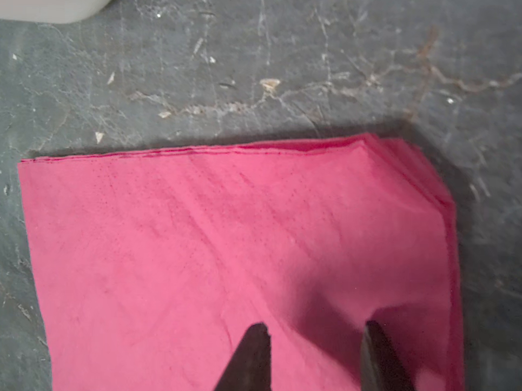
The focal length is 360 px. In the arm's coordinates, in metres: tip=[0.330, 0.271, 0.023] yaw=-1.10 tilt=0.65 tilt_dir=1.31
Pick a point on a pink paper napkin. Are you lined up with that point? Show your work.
Pink paper napkin: pixel (189, 243)
Going straight down, the gripper lands at: (323, 336)
Gap right in the picture ≈ -0.052 m
Gap up in the picture ≈ 0.016 m
Picture right, in the arm's axes = (cos(yaw), sin(yaw)) = (cos(-1.10), sin(-1.10)) = (0.454, -0.891)
Picture up, in the arm's axes = (-sin(yaw), cos(yaw)) = (0.891, 0.454)
Move = gap right × picture right + gap up × picture up = -0.052 × (0.454, -0.891) + 0.016 × (0.891, 0.454) = (-0.009, 0.054) m
New position = tip + move = (0.330, 0.271) + (-0.009, 0.054) = (0.321, 0.325) m
Length of the move = √((-0.009)² + 0.054²) = 0.055 m
Lined up (within 0.02 m)? 0.055 ≥ 0.02, so no
